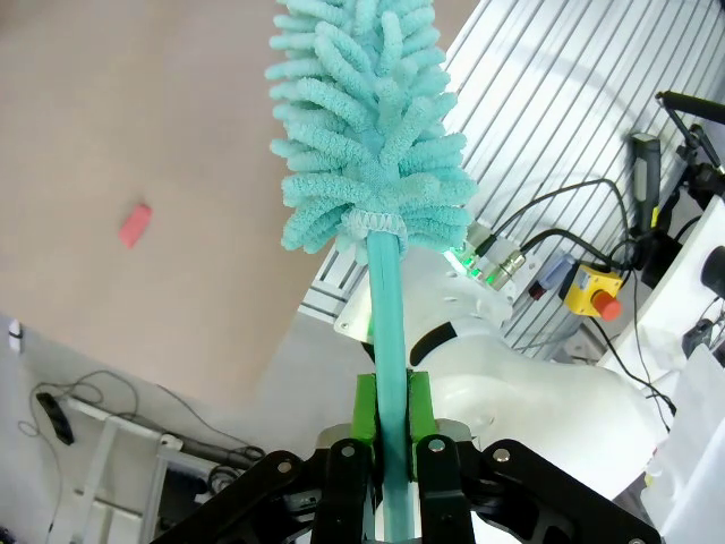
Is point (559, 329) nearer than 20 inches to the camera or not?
nope
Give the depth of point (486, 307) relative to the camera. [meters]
Its depth is about 0.485 meters.
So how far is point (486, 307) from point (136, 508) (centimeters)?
Straight line: 246.1 centimeters.
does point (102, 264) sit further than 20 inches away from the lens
nope
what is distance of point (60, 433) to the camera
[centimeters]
Somewhere near 159.8 centimeters.
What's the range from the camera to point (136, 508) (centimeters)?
Its depth is about 190.5 centimeters.
